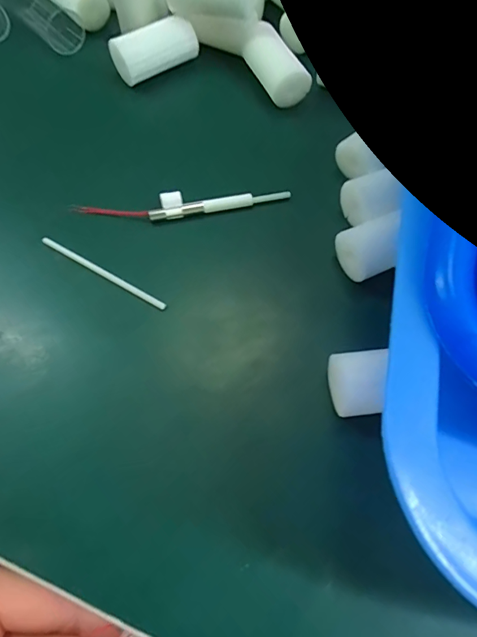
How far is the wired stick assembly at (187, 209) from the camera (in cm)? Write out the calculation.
Endpoints: (82, 214), (291, 192)
Physical size ≈ 9.0 cm
Apparent size = √((291 − 82)² + (214 − 192)²) = 210 px
Focal length ≈ 430 px
Distance = focal length × physical size ÷ apparent size = 430 × 9.0 ÷ 210 = 18.4 cm
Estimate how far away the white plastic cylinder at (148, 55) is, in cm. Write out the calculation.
Endpoints: (114, 65), (193, 29)
Physical size ≈ 4.4 cm
Apparent size = √((193 − 114)² + (65 − 29)²) = 87 px
Distance = focal length × physical size ÷ apparent size = 430 × 4.4 ÷ 87 = 21.7 cm
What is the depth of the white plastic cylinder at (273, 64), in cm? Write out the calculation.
Endpoints: (252, 34), (301, 100)
Physical size ≈ 4.1 cm
Apparent size = √((301 − 252)² + (100 − 34)²) = 82 px
Distance = focal length × physical size ÷ apparent size = 430 × 4.1 ÷ 82 = 21.5 cm
